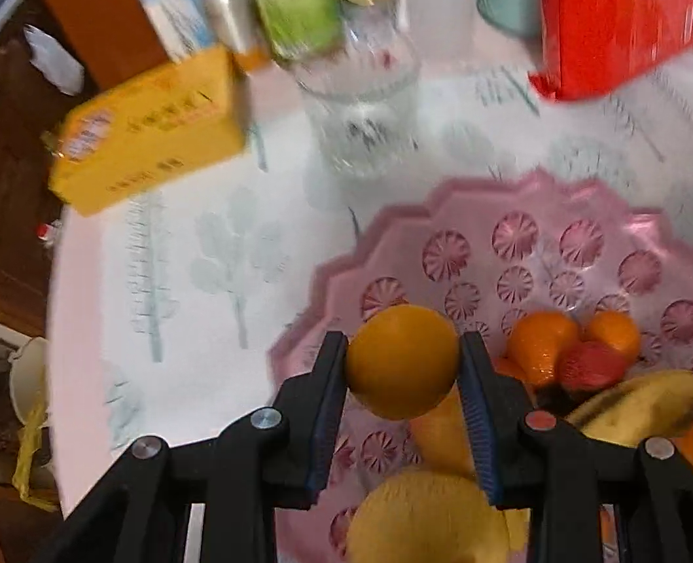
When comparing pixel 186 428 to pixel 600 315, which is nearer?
pixel 600 315

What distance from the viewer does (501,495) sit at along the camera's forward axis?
0.220ft

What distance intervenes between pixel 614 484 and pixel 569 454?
0.044 ft

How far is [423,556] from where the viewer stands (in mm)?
122

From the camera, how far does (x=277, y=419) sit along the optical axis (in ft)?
0.275

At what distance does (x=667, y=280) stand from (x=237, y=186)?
311mm

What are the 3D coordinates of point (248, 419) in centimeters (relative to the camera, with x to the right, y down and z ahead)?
(-2.2, 3.1, 8.5)

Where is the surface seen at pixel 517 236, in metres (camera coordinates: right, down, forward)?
(0.097, -0.025, 0.215)

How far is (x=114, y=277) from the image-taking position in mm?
292

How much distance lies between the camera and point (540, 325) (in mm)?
198

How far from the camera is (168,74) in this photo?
0.303 metres

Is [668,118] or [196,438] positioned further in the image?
[668,118]

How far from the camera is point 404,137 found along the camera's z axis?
0.276 m

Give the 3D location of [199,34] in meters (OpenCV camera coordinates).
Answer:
(-0.151, -0.232, 0.319)

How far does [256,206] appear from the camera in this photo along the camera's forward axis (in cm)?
29.5

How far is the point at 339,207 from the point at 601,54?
25.3 centimetres

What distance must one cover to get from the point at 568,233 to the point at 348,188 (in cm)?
15.8

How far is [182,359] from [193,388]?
22mm

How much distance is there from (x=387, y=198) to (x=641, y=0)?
287 millimetres

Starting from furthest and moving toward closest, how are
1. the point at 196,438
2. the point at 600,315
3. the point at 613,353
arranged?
the point at 196,438 > the point at 600,315 > the point at 613,353

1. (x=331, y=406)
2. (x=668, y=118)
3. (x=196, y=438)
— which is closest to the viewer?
(x=331, y=406)

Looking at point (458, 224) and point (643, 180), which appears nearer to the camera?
point (458, 224)

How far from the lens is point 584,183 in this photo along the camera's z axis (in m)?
0.192
